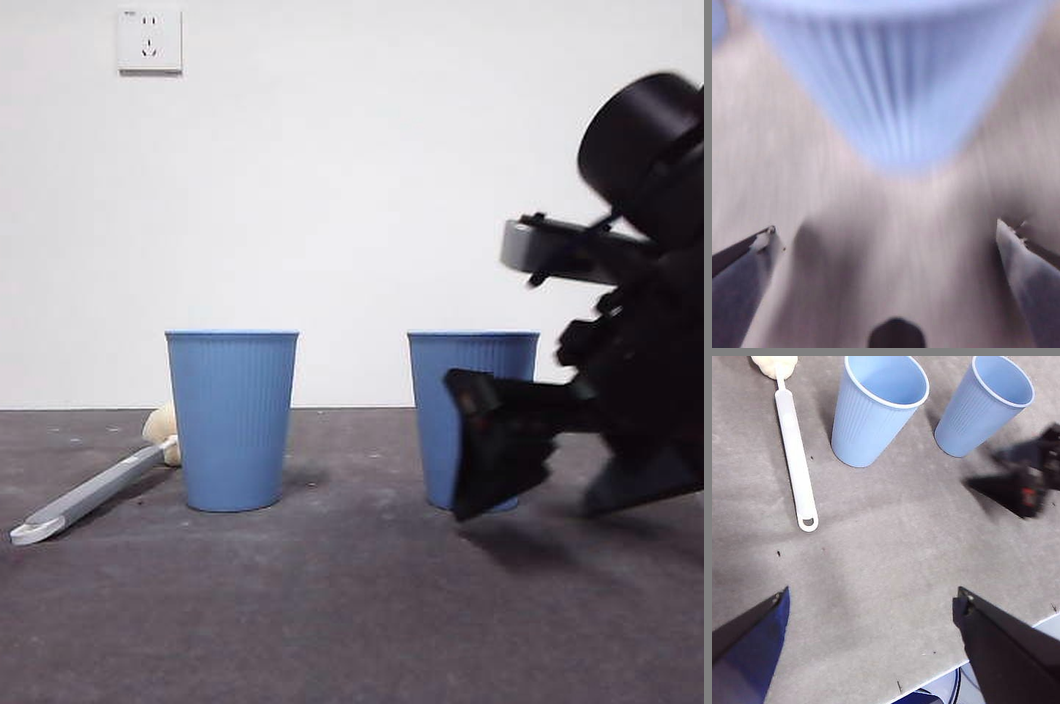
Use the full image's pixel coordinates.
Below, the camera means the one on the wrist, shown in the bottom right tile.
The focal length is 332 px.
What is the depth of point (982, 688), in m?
0.11
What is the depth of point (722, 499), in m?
0.31
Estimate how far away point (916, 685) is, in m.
0.30
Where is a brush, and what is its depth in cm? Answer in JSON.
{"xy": [795, 452], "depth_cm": 33.9}
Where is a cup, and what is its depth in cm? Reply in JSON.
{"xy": [984, 403], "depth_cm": 35.1}
